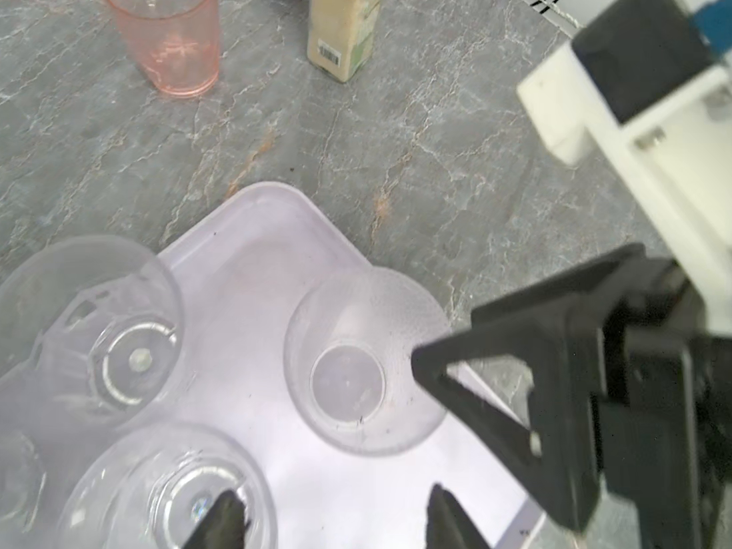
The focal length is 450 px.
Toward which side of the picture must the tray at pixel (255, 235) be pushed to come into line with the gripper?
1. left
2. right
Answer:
2
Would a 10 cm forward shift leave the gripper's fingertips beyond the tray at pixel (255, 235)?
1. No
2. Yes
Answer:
1
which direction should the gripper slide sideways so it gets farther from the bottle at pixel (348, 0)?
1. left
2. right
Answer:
1
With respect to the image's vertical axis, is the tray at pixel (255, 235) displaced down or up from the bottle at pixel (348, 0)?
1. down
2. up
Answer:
1
